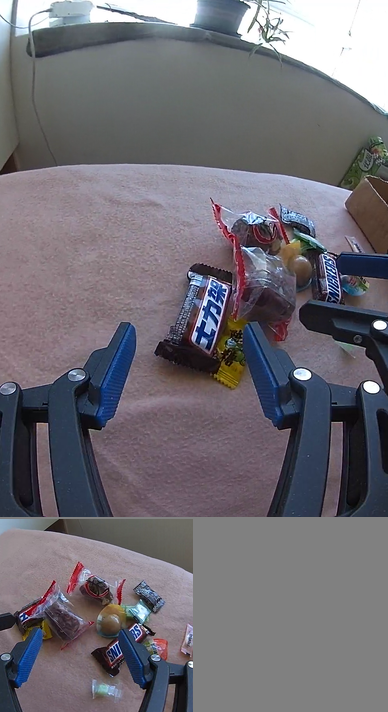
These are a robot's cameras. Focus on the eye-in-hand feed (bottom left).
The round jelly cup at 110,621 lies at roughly seventeen centimetres from the camera.
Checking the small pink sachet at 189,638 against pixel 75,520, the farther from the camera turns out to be pixel 75,520.
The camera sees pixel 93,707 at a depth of fourteen centimetres.
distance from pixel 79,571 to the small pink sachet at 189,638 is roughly twenty centimetres
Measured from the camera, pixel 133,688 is fifteen centimetres away.
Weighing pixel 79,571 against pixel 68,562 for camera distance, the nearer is pixel 79,571.
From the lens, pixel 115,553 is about twenty-five centimetres away.
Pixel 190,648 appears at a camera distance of sixteen centimetres.
